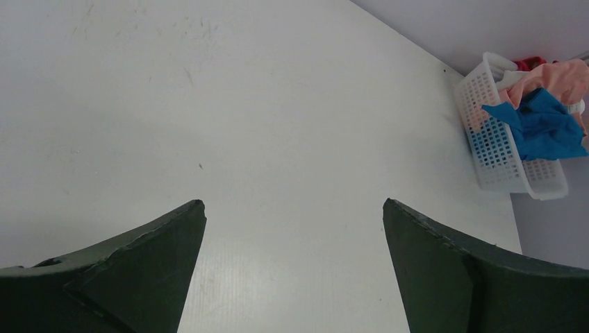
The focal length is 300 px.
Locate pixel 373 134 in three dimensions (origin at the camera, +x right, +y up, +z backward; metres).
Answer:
(0.141, 0.068, -0.542)

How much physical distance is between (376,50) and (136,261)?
2.109 ft

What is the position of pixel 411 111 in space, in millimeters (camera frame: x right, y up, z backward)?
(246, 128, -632)

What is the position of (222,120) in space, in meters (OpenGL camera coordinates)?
(-0.093, 0.066, -0.386)

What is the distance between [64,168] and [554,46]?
0.992 metres

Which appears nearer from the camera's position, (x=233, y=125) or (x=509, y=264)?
(x=509, y=264)

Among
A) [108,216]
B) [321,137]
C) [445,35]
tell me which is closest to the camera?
[108,216]

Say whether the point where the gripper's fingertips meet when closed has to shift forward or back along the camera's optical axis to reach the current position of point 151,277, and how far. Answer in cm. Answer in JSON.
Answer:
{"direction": "back", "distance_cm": 5.4}

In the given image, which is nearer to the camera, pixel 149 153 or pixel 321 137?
pixel 149 153

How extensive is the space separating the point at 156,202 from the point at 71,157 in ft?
0.287

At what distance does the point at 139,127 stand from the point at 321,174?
247 millimetres

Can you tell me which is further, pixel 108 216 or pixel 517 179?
pixel 517 179

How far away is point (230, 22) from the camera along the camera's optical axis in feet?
1.447

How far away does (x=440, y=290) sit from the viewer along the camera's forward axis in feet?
0.297

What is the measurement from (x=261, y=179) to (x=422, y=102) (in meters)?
0.461

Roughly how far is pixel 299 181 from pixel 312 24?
302mm

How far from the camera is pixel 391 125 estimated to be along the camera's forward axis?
58.0 centimetres

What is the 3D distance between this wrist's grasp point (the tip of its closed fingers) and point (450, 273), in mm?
80

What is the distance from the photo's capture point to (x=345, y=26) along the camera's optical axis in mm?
591

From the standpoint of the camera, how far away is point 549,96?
641mm

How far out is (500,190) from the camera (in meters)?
0.660

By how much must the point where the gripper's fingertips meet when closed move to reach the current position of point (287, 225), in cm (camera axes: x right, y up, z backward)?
(-0.9, -5.1, -24.4)

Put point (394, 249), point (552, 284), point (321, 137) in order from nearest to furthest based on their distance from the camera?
point (552, 284), point (394, 249), point (321, 137)

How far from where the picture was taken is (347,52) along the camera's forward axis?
57.1 centimetres

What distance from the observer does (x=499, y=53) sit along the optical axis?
29.35 inches

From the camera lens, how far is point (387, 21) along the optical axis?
2.221 feet

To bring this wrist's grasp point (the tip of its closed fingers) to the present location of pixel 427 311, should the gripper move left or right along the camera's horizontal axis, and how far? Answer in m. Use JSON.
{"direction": "right", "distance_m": 0.046}
